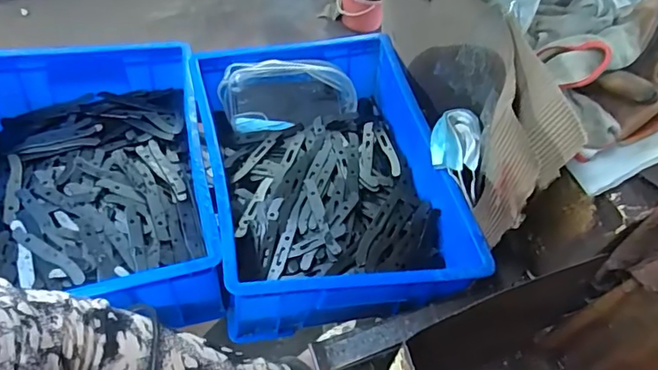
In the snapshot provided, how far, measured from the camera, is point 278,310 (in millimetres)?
577

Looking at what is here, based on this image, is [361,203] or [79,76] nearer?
[361,203]

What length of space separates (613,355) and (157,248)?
1.720 ft

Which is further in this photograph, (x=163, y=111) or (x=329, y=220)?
(x=163, y=111)

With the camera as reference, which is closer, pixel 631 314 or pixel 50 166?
pixel 631 314

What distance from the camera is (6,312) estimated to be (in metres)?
0.237

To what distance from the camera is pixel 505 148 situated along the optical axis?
50.3 cm

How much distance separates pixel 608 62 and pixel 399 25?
346mm

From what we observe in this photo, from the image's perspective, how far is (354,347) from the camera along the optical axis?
0.581 metres

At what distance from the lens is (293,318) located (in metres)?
0.603

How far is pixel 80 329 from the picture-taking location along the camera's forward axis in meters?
0.262

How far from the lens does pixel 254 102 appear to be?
2.716 ft

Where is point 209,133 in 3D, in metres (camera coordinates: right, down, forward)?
(-0.153, -0.066, 0.647)

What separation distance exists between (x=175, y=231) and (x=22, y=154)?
256 mm

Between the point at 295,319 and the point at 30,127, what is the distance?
484 mm

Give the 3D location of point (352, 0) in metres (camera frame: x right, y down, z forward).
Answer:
(0.095, -0.757, 2.072)

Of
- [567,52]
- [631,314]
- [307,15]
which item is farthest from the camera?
[307,15]

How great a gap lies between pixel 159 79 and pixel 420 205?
17.97 inches

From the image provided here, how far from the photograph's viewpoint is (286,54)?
2.533ft

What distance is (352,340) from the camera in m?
0.585

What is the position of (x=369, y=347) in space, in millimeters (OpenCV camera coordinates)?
(46, 186, 579)

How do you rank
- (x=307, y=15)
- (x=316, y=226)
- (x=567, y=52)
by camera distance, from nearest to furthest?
1. (x=567, y=52)
2. (x=316, y=226)
3. (x=307, y=15)

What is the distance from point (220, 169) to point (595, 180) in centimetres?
41.0
